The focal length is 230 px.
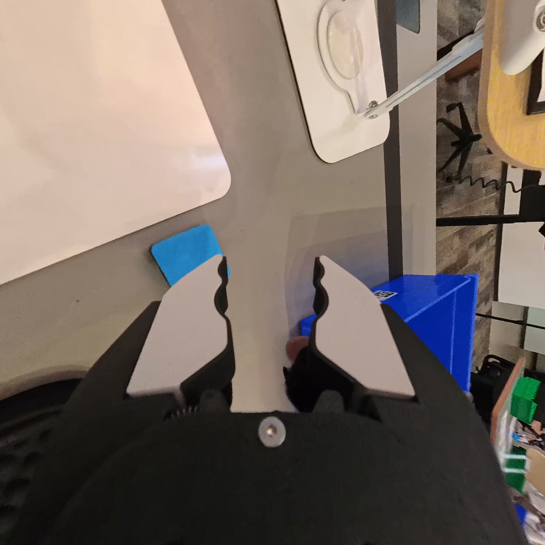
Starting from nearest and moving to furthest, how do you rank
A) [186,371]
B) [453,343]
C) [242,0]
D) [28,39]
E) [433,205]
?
[186,371] < [28,39] < [242,0] < [453,343] < [433,205]

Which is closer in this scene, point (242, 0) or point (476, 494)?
point (476, 494)

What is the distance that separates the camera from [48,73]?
141 millimetres

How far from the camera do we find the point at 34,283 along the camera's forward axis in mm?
148

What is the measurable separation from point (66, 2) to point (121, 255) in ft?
0.520

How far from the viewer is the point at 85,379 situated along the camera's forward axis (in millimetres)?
63

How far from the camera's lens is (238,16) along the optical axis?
0.665ft

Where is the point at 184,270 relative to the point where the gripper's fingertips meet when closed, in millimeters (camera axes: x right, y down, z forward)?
(-70, 7, 38)

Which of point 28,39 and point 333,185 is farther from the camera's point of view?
point 333,185

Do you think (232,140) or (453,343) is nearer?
(232,140)

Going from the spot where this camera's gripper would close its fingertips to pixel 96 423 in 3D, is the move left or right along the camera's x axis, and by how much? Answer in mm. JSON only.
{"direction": "left", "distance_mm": 40}

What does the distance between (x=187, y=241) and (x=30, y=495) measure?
156mm

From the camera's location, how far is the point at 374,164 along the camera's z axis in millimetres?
339

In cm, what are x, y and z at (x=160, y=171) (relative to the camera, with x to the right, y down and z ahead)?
(-8.9, -8.0, 18.2)

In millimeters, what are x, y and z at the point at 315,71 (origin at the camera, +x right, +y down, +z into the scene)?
(48, -223, 254)

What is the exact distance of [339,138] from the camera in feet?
0.941

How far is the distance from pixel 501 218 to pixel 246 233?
6.226 ft

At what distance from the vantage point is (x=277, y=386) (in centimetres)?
28.0

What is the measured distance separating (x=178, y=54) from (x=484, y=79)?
22.2 centimetres

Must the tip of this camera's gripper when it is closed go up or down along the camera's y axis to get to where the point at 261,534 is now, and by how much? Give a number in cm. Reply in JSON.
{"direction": "down", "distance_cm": 5.1}

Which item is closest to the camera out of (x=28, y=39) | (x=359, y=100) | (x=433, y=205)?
(x=28, y=39)

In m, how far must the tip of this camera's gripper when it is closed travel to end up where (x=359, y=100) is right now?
0.281

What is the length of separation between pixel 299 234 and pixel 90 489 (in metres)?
0.254

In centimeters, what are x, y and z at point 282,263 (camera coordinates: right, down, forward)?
(1.2, -1.0, 26.3)

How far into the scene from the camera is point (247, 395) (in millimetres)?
256

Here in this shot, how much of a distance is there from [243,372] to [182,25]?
313 millimetres

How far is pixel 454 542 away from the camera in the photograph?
37 millimetres
